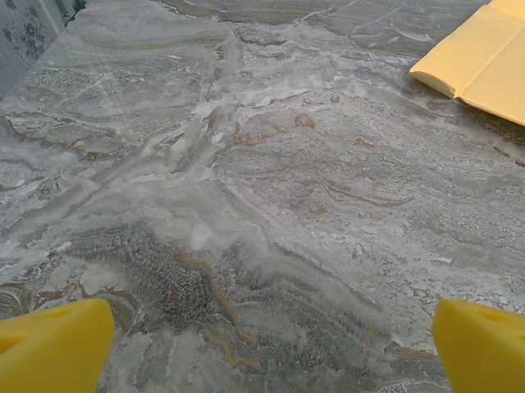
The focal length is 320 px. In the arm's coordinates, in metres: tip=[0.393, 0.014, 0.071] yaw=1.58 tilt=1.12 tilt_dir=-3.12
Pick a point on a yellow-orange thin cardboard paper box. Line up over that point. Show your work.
Yellow-orange thin cardboard paper box: at (477, 65)
Where the gripper would land: (273, 360)
Error right in the picture ≈ 0.161 m
Error up in the picture ≈ 0.208 m
Picture right, in the arm's axes = (cos(yaw), sin(yaw)) = (cos(1.58), sin(1.58)) = (-0.009, 1.000)
Picture up, in the arm's axes = (-sin(yaw), cos(yaw)) = (-1.000, -0.009)
Move = error right × picture right + error up × picture up = 0.161 × (-0.009, 1.000) + 0.208 × (-1.000, -0.009) = (-0.209, 0.159) m
Target = tip + move = (0.393, 0.014) + (-0.209, 0.159) = (0.184, 0.173) m
Distance to move = √((-0.209)² + 0.159²) = 0.263 m
Lined up before moving (within 0.02 m)? 0.263 ≥ 0.02, so no
